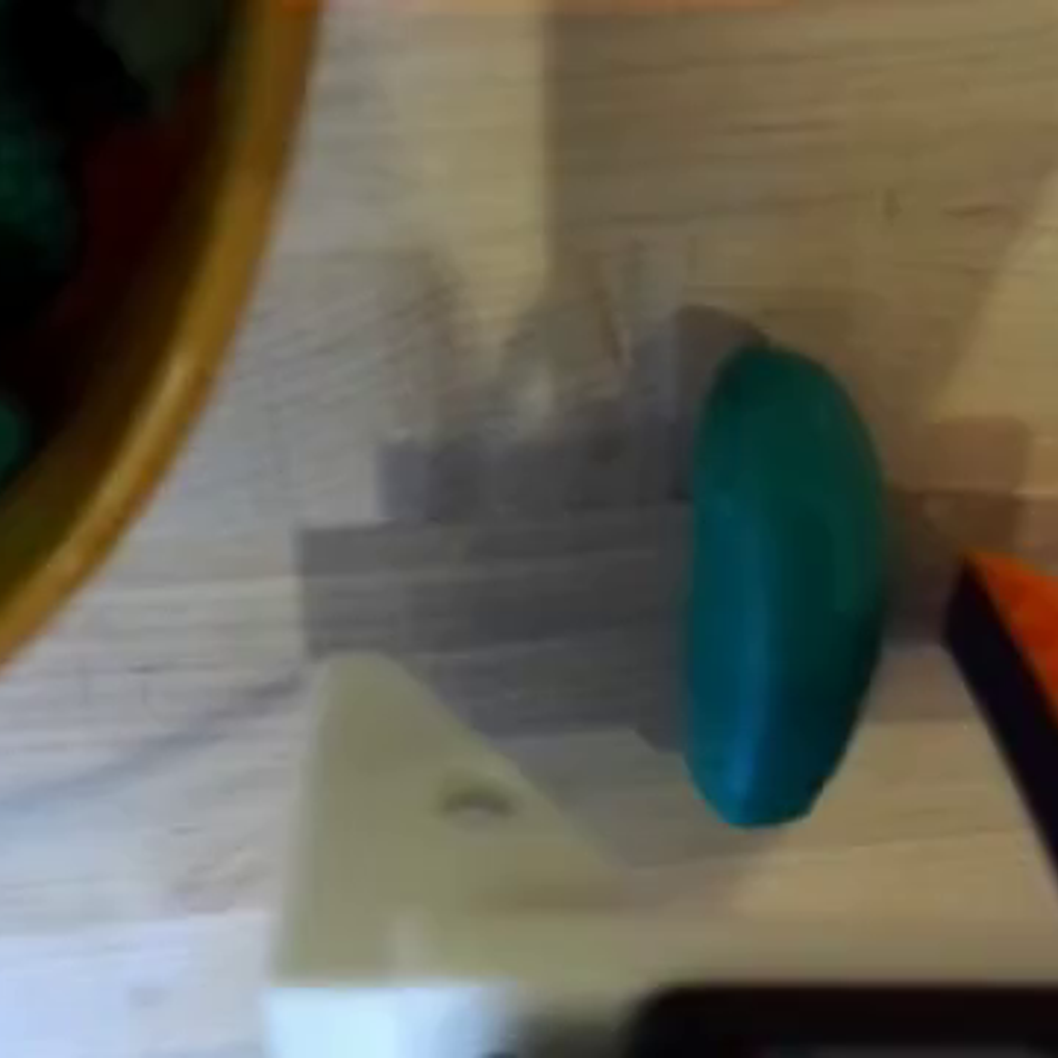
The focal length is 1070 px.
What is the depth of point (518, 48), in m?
0.14
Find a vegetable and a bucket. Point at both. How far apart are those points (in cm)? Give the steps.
Vegetable: pixel (780, 583), depth ≈ 15.1 cm
Bucket: pixel (19, 559), depth ≈ 6.8 cm
Difference across the image ≈ 7.0 cm
Depth difference = 15.1 - 6.8 = 8.3 cm
Total distance = √(difference across the image² + depth difference²) = √(7.0² + 8.3²) = 10.9 cm
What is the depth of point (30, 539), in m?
0.07
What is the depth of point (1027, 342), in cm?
17.4
